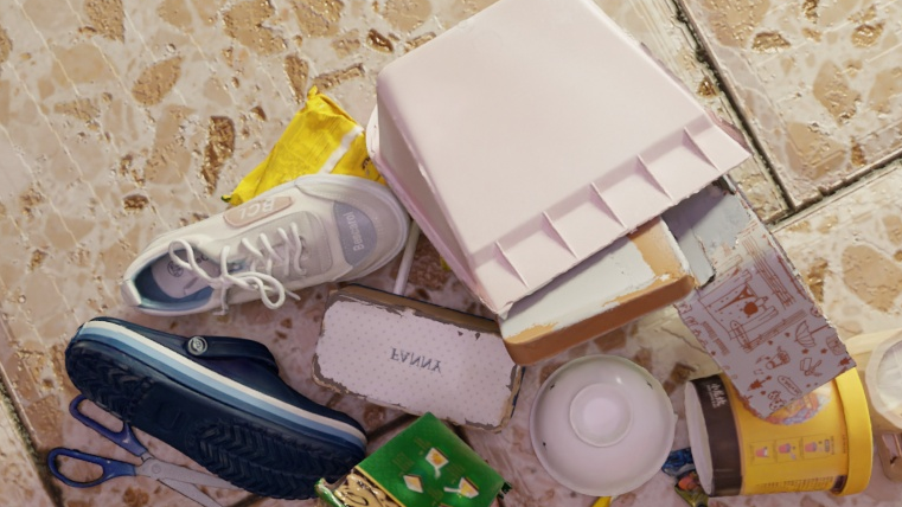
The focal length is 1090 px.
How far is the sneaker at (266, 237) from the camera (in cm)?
85.8
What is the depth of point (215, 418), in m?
0.841
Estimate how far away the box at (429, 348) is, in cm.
88.6
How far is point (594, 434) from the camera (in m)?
0.835
